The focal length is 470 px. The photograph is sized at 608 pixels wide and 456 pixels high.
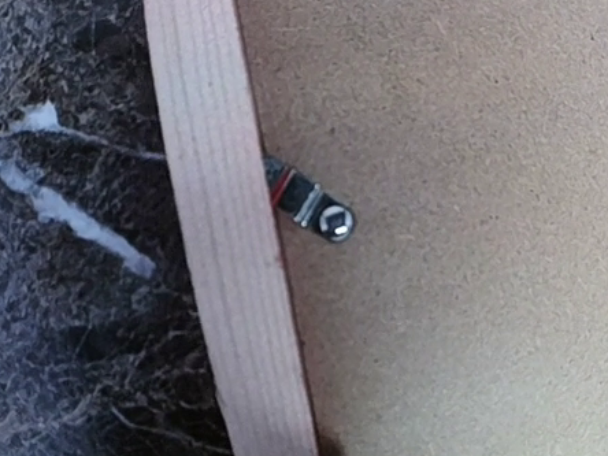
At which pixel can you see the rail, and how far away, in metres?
[223,222], 0.081 metres

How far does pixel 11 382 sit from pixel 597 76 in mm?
164

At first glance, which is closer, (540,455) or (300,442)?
(300,442)

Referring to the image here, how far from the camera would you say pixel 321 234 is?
94 millimetres

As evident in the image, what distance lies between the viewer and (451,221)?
98 mm

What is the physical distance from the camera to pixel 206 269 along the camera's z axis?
0.081 meters

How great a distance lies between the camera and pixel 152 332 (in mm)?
96

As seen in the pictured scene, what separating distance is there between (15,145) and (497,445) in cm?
13.4

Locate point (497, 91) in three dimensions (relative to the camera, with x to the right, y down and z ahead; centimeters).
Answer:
(4.4, -3.1, 9.8)

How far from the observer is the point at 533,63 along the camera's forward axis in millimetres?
99

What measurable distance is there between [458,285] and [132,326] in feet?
0.234

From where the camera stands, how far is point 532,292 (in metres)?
0.102

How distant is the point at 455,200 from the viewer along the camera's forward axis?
0.321ft

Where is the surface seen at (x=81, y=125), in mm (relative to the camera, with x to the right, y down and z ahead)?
(-47, -22, 90)

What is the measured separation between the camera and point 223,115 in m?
0.080

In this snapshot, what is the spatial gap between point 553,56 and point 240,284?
0.091 metres
